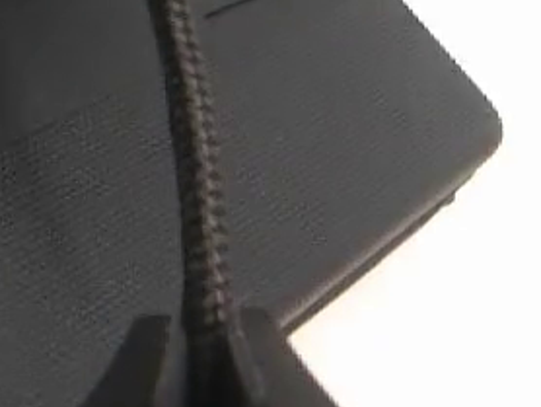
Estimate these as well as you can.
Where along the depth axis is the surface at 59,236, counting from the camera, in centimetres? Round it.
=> About 19 cm from the camera.
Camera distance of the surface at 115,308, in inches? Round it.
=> It's roughly 8 in from the lens.
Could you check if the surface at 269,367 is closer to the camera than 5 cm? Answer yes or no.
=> No.
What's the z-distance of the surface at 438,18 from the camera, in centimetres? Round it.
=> Close to 41 cm.
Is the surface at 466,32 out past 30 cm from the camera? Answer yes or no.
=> Yes.
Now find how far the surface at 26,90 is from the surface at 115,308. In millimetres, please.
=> It's about 53 mm.
